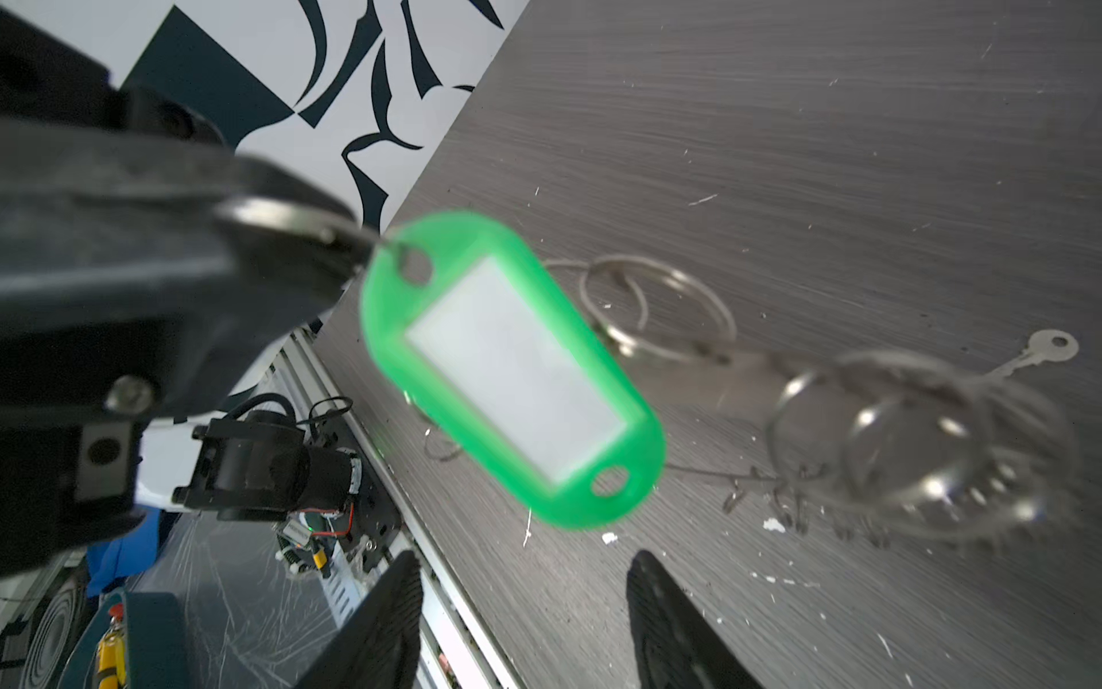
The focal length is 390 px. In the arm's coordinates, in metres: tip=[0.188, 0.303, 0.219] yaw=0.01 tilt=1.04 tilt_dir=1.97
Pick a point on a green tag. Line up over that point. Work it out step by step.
Green tag: pixel (512, 369)
Going straight down, the gripper lands at: (696, 558)
Error right in the image ≈ 0.033 m (as if seen from straight overhead; perspective puts the point's pixel left of the landing spot)
Error up in the image ≈ 0.023 m
Image right, in the arm's axes = (cos(yaw), sin(yaw)) = (cos(0.01), sin(0.01)) = (1.000, 0.010)
Image up, in the arm's axes = (-sin(yaw), cos(yaw)) = (-0.010, 1.000)
Move = error right * image right + error up * image up = 0.033 * (1.000, 0.010) + 0.023 * (-0.010, 1.000) = (0.033, 0.023) m
Target = tip + move = (0.188, 0.303) + (0.033, 0.023) = (0.221, 0.326) m
Length of the move = sqrt(0.033^2 + 0.023^2) = 0.040 m
Lined up to begin with (within 0.02 m)? 0.040 >= 0.02, so no
